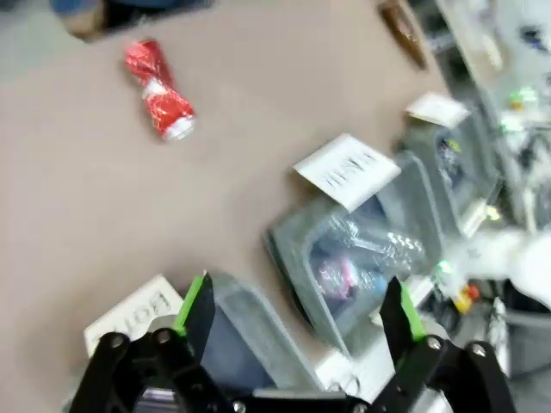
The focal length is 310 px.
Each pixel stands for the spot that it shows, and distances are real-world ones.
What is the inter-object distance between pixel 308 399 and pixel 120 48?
443mm

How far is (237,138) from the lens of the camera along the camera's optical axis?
0.43 m

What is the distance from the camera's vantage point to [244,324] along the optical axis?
0.41 meters

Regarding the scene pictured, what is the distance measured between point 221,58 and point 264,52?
0.08 meters

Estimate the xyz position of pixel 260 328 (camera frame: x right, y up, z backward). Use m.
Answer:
(-0.021, -0.161, -0.408)

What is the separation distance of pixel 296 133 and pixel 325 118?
0.07 m

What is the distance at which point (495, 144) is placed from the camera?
58.84 inches

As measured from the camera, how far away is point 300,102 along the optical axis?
49.0 cm

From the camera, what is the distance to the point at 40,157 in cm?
30.0

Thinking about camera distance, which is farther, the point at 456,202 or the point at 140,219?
the point at 456,202

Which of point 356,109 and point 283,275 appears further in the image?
point 356,109

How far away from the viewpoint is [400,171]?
20.18 inches

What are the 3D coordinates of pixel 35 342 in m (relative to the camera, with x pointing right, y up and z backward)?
(-0.301, -0.166, -0.283)

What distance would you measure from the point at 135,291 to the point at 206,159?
19.6 centimetres

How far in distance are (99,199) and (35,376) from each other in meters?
0.26

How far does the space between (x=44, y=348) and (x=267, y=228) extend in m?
0.35

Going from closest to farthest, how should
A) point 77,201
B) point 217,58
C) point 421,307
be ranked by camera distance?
point 77,201 < point 217,58 < point 421,307

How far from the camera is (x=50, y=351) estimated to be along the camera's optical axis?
292 millimetres

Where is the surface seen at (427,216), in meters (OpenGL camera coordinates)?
(0.276, -0.010, -0.522)

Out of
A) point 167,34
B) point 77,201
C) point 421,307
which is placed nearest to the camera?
point 77,201

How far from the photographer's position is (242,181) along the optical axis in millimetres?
435

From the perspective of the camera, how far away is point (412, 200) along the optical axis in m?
0.53

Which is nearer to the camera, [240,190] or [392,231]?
[240,190]
